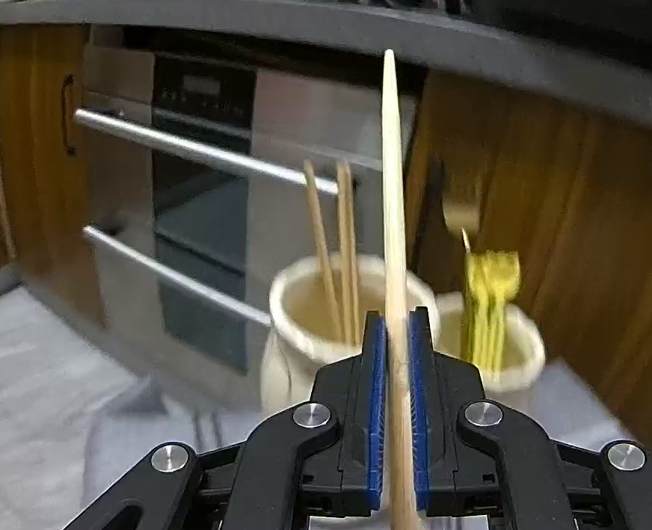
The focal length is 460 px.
Q: Do you think the point at column 358, row 368 or the point at column 471, row 130 is closer to the camera?
A: The point at column 358, row 368
Q: From the camera's viewpoint, is the point at column 307, row 280 closer in than the single wooden chopstick @ column 396, row 243?
A: No
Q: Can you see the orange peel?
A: No
Q: Going by depth from the camera, is the point at column 460, row 127 the nearer one relative to the point at column 132, row 307?
A: Yes
